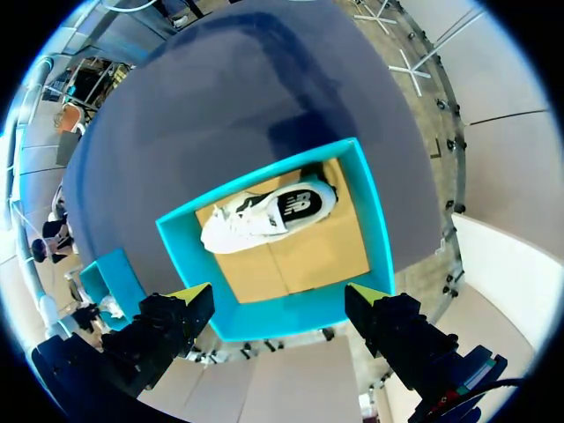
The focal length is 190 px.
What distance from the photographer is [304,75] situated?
0.341 metres

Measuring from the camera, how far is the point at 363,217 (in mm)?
337

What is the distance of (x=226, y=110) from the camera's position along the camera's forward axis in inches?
14.88

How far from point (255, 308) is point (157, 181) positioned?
17.12 inches

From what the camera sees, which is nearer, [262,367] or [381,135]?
[381,135]

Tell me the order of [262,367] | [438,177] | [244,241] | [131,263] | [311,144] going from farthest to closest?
1. [262,367]
2. [438,177]
3. [131,263]
4. [311,144]
5. [244,241]

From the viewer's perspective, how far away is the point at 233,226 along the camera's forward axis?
340mm

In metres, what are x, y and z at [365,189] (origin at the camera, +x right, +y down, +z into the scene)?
(0.134, -0.043, 0.272)

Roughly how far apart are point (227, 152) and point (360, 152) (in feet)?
0.949

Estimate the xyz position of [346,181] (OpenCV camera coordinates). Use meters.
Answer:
(0.141, -0.072, 0.375)

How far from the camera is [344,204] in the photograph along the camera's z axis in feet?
1.264

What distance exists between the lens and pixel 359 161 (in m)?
0.244

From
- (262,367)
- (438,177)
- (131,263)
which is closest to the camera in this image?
(131,263)

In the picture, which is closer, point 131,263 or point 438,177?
point 131,263

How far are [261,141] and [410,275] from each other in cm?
150.9

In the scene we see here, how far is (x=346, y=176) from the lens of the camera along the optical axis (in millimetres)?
362

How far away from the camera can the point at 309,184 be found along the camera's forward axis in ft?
0.952

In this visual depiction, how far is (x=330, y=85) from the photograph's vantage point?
1.114 ft

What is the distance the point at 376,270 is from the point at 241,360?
70.65 inches

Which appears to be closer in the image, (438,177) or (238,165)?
(238,165)

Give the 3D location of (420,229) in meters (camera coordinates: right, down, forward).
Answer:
(0.357, 0.035, 0.376)

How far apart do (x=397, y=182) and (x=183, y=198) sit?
52.4 centimetres

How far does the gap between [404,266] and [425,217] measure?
0.458ft
